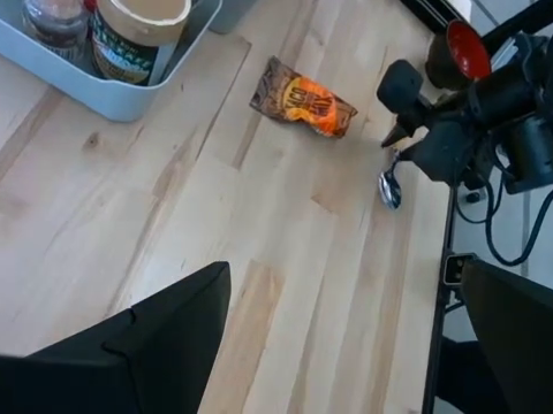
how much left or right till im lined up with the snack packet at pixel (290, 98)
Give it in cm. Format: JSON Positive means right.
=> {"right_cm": -3.8}
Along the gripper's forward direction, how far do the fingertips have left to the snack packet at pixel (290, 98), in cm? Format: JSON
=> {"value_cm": 36.1}
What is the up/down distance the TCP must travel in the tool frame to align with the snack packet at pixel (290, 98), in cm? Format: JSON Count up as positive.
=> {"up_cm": 3.0}
